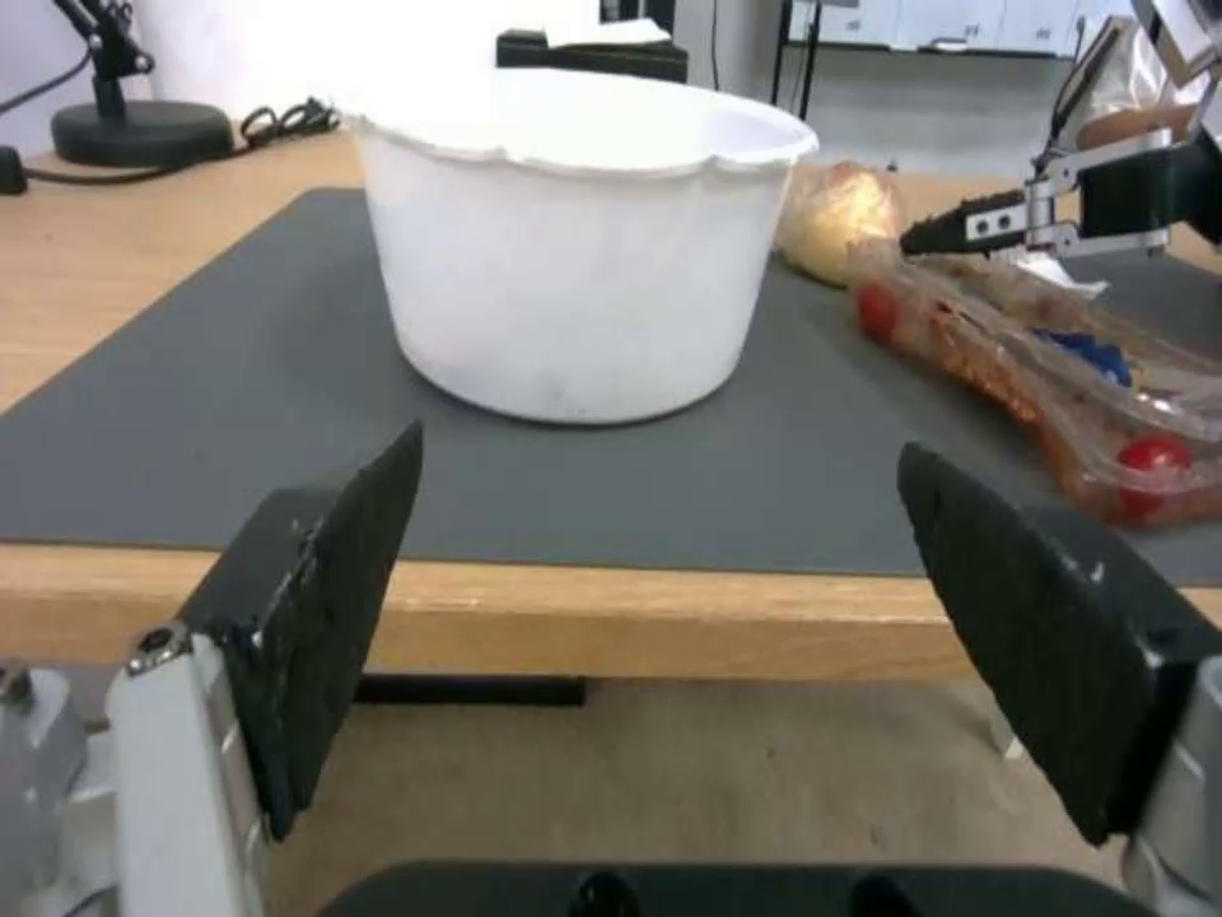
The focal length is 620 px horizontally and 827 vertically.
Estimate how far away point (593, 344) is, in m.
0.259
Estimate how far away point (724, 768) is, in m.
1.056
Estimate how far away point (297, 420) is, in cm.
26.8
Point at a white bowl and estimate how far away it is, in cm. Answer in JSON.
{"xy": [574, 224], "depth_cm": 23.0}
